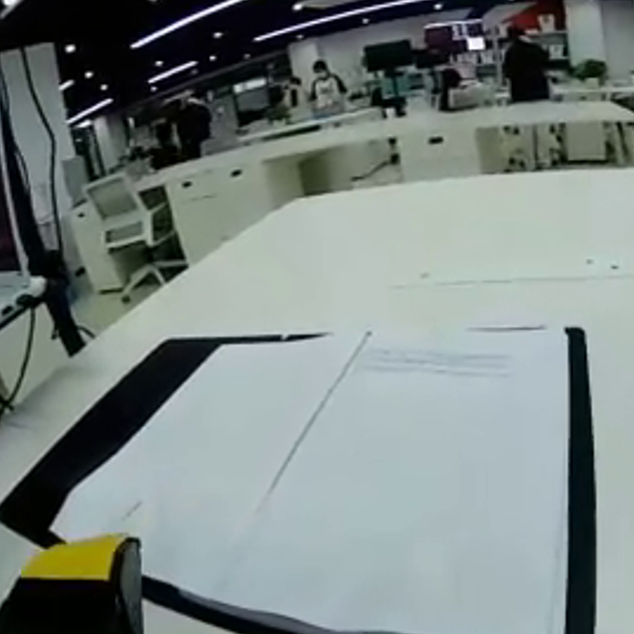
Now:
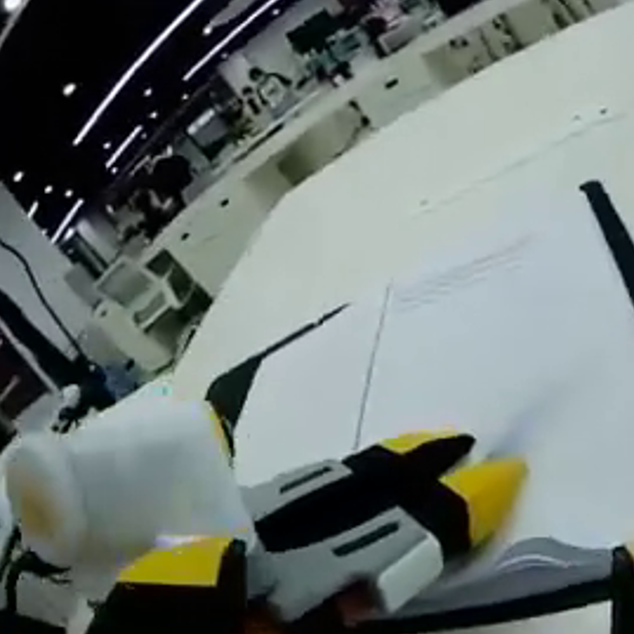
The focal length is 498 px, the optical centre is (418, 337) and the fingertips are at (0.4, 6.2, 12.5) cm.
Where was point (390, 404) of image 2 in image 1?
[326, 444]
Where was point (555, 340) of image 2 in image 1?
[490, 454]
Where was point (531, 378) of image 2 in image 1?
[456, 478]
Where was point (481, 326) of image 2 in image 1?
[432, 414]
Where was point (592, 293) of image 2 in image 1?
[538, 427]
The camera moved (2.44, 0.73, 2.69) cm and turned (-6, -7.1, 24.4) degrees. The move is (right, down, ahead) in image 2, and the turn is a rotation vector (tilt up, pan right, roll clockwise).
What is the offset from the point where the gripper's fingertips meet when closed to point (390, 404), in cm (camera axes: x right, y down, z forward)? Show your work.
Same point in image 1: (326, 444)
Lens distortion: small
With the camera's turn undone = (326, 444) rotated by (6, 7.1, -24.4) degrees = (428, 406)
Parallax in x = 428 − 390 = 38 px
Pixels from centre = 428 − 418 = 10 px
Depth = (focal length × move right − pixels from centre × move ahead) / parallax = (498 × 2.44 − 10 × 2.69) / 38 = (1215.12 − 26.9) / 38 = 1188.22 / 38 = 31.3 cm
Right of the camera = (x − centre x) × depth / focal length = (390 − 418) × 31.3 / 498 = -1.8 cm
Down from the camera = (y − centre y) × depth / focal length = (404 − 337) × 31.3 / 498 = 4.2 cm
Offset = (right, down, depth) − fingertips = (-1.8, 4.2, 31.3) − (0.4, 6.2, 12.5) = (-2.2, -2.0, 18.8) cm
Between the fingers? no
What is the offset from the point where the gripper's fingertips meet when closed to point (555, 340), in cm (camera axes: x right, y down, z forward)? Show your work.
Same point in image 1: (490, 454)
Lens distortion: small
With the camera's turn undone = (490, 454) rotated by (6, 7.1, -24.4) degrees = (583, 351)
Parallax in x = 583 − 555 = 28 px
Pixels from centre = 583 − 418 = 165 px
Depth = (focal length × move right − pixels from centre × move ahead) / parallax = (498 × 2.44 − 165 × 2.69) / 28 = (1215.12 − 443.85) / 28 = 771.27 / 28 = 27.5 cm
Right of the camera ≈ 7.7 cm
Down from the camera ≈ 0.2 cm
Offset = (right, down, depth) − fingertips = (7.7, 0.2, 27.5) − (0.4, 6.2, 12.5) = (7.3, -6.0, 15.0) cm
Between the fingers? no
